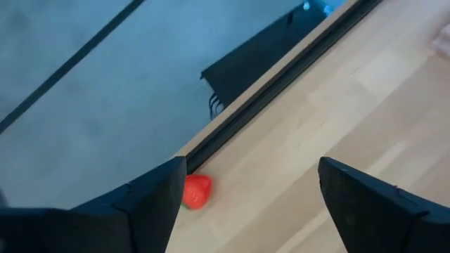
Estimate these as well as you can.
> Does the red strawberry at pixel (199, 182) sit on the left-hand side of the gripper in this picture?
yes
> What forward distance along the gripper's pointing direction separates the fingertips from the red strawberry at pixel (199, 182)?
About 5.7 inches, forward only.
> image from the wrist: is it up or down to get on the red strawberry at pixel (199, 182)
Down from the camera's view.
